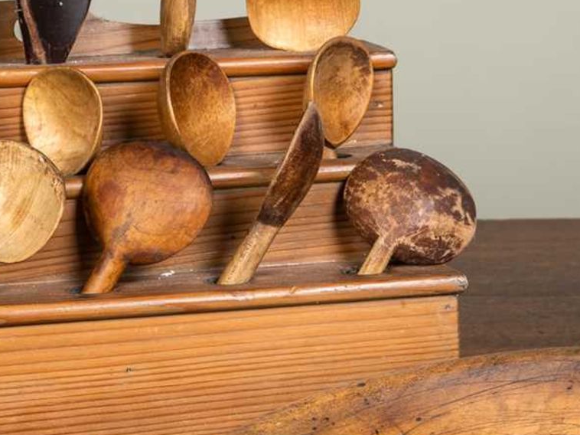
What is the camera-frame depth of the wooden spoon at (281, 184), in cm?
90.4
